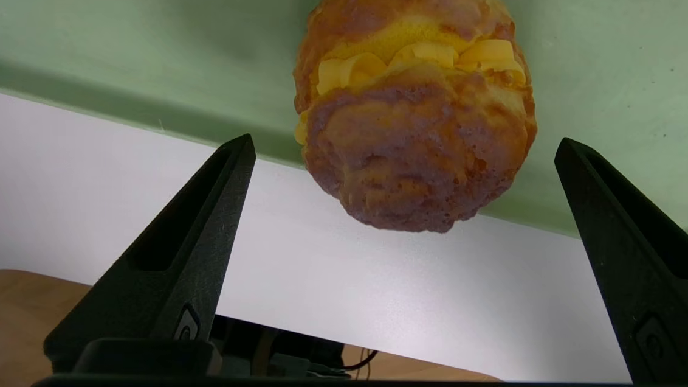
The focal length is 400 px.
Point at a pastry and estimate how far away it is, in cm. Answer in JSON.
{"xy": [412, 113], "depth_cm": 9.6}
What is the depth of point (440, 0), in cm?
10.3
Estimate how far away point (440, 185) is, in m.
0.10
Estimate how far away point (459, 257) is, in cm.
20.0
